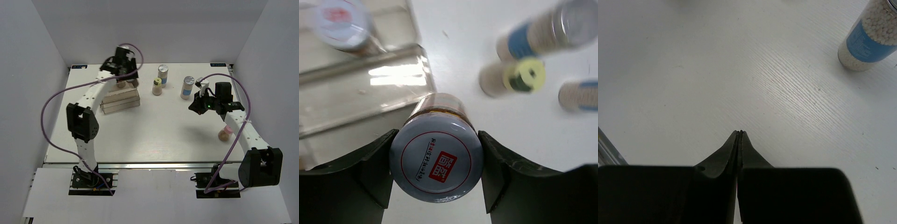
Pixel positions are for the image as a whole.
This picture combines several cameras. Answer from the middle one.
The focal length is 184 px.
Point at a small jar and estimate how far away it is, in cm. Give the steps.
Location: (435, 154)
Opposite edges: (391, 172), (475, 131)
Apparent size = √((475 − 391)² + (172 − 131)²) = 93 px
Real size ≈ 5.8 cm
Depth = focal length × real size ÷ apparent size = 184 × 5.8 ÷ 93 = 11.5 cm
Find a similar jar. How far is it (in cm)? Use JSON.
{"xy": [341, 21], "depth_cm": 20.3}
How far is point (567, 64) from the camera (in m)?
0.376
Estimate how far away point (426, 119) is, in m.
0.105
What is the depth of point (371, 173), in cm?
9.1
